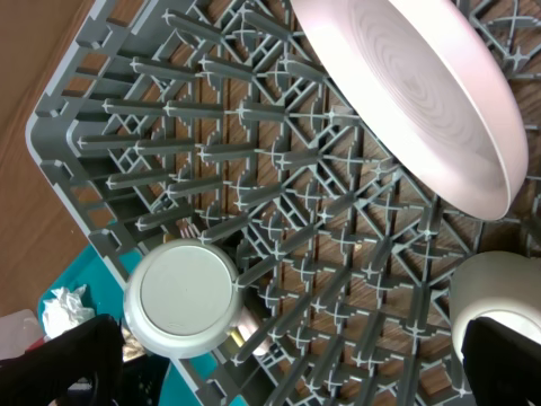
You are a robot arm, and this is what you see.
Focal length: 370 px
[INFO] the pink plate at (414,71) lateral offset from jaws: right: 9 centimeters
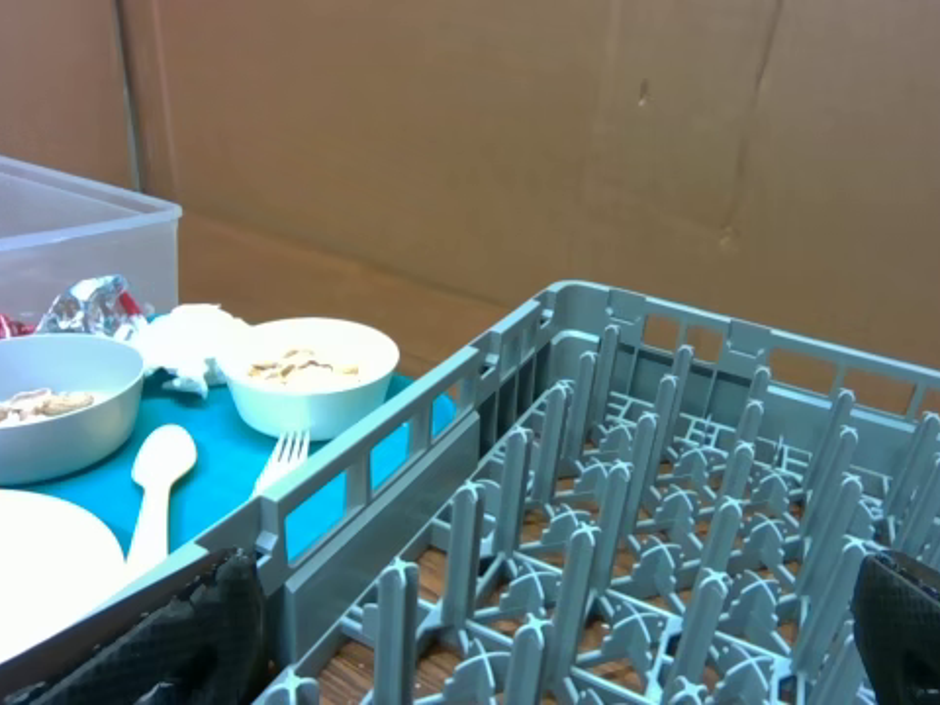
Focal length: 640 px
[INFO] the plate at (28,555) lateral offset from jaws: left: 25 centimeters
